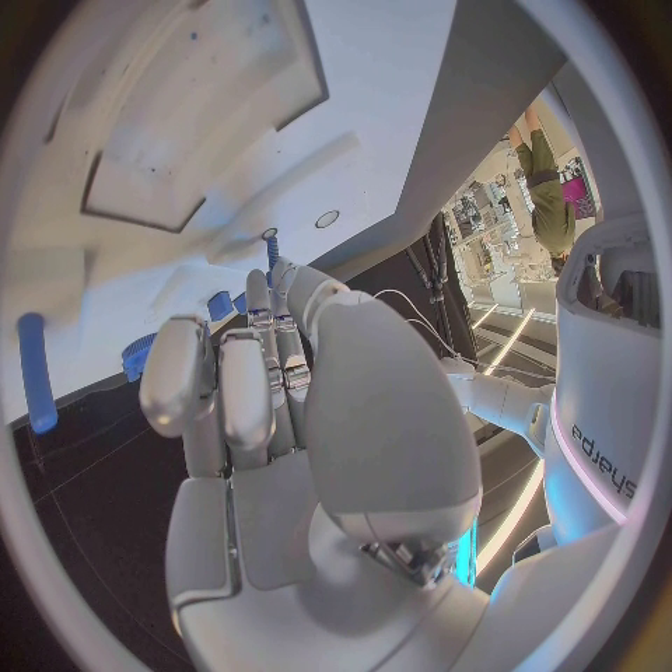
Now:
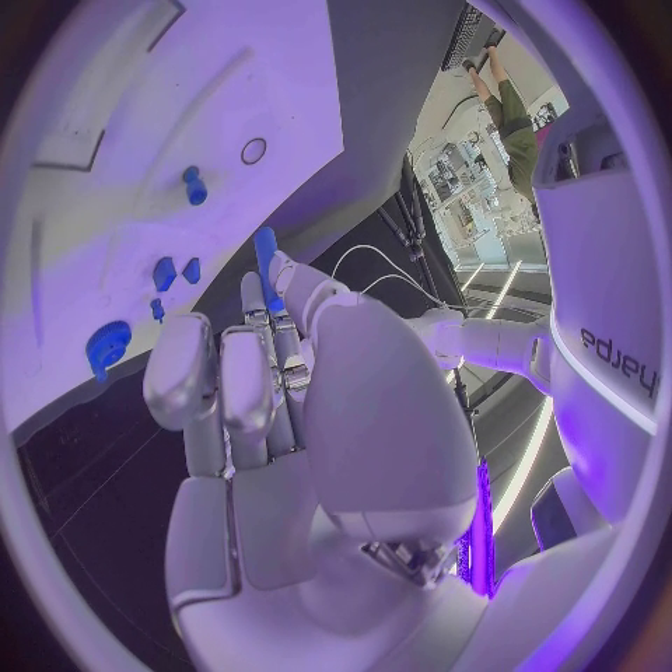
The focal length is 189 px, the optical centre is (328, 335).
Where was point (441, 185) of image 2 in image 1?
[464, 221]
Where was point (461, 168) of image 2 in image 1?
[485, 207]
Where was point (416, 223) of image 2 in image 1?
[440, 267]
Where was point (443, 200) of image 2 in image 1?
[464, 237]
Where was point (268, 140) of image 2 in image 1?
[341, 212]
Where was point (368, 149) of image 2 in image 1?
[413, 210]
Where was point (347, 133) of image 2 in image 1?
[401, 202]
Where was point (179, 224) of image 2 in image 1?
[244, 268]
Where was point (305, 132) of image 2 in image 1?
[370, 203]
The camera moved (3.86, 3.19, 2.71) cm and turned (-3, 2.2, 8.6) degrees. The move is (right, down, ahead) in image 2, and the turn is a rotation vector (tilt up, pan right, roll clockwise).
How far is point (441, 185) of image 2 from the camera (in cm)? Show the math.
Match in image 1: (464, 221)
Lens distortion: too large to triangulate
Estimated depth ≈ 254.4 cm
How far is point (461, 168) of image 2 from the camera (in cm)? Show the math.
Match in image 1: (485, 207)
Lens distortion: too large to triangulate
Estimated depth ≈ 218.5 cm
